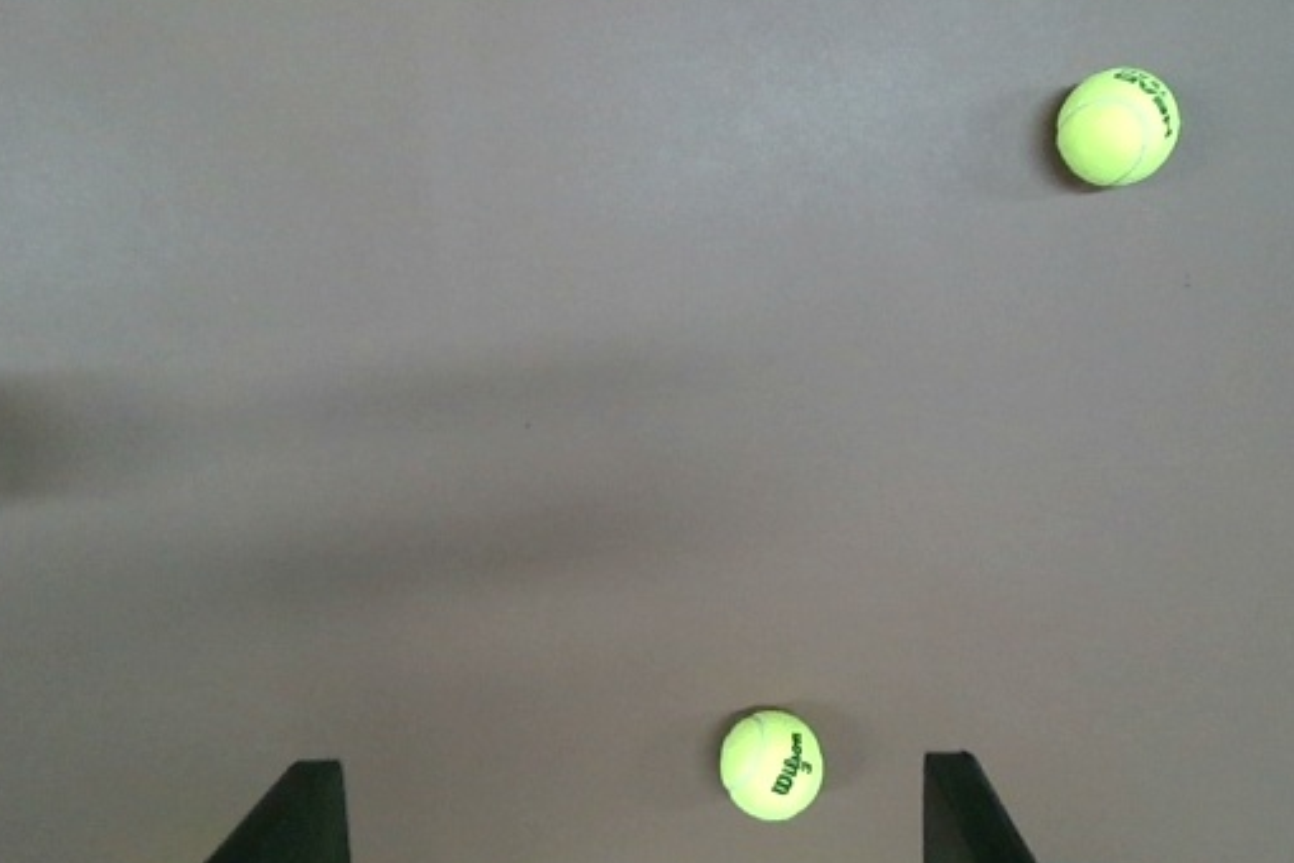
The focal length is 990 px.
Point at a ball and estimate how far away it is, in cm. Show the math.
Location: (1120, 115)
Opposite edges: (1092, 76), (1143, 178)
Apparent size = √((1143 − 1092)² + (178 − 76)²) = 114 px
True size ≈ 6.5 cm
Depth = focal length × true size / apparent size = 990 × 6.5 / 114 = 56.4 cm
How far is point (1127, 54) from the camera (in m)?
0.591
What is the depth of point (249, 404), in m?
0.631
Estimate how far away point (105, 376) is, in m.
0.626
